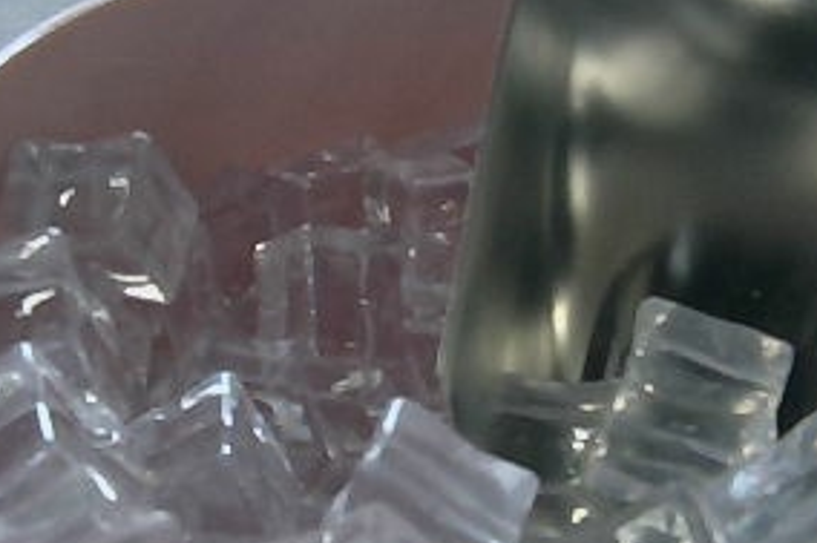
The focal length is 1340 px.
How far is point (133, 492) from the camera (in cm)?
18.3
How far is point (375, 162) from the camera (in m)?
0.261
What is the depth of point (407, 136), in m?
0.266
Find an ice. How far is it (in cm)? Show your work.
Position in the image: (703, 383)
Edge pixels: (668, 480), (722, 319)
Apparent span = sqrt((722 - 668)^2 + (480 - 319)^2) = 170 px
True span ≈ 2.5 cm
Distance = focal length * true span / apparent span = 1340 * 2.5 / 170 = 19.7 cm
